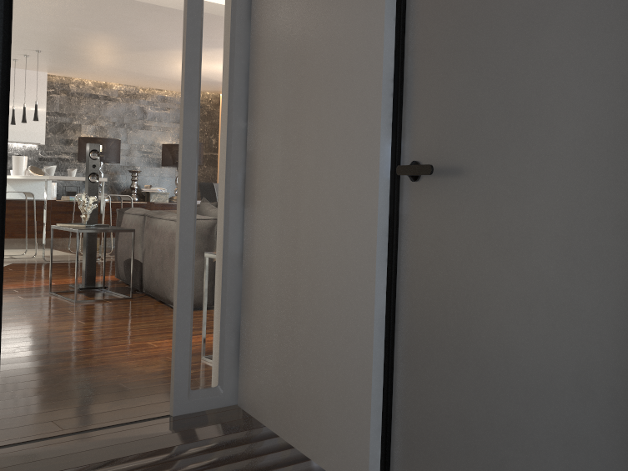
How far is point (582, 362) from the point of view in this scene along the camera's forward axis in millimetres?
1488

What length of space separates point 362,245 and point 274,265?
67cm

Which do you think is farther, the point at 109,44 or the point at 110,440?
the point at 109,44

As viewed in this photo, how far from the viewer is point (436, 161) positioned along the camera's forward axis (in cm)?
195

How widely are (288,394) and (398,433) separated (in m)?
0.65

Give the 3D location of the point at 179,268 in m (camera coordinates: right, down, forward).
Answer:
(-0.52, 0.13, 2.97)

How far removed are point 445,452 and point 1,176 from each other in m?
1.64

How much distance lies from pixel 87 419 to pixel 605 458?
2101 millimetres

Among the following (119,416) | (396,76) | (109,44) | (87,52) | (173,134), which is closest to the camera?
(396,76)

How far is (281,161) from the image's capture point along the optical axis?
2.76 m

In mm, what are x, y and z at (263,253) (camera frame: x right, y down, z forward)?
(-195, 67, 2913)

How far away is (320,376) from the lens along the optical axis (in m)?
2.45

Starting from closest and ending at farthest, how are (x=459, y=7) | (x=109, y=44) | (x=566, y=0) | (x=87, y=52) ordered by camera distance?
(x=566, y=0), (x=459, y=7), (x=109, y=44), (x=87, y=52)

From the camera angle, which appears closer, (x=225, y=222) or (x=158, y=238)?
(x=225, y=222)

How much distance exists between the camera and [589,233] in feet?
4.82

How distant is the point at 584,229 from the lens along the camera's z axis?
1481mm

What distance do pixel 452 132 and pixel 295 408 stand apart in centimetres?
122

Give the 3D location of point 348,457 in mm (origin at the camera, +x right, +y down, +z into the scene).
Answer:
(107, 677, 2282)

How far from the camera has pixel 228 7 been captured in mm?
3025

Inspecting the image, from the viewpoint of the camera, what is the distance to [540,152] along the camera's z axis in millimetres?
1595

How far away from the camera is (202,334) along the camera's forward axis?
3.06m

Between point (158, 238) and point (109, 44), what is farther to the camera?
point (109, 44)

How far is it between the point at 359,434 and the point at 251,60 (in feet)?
5.26
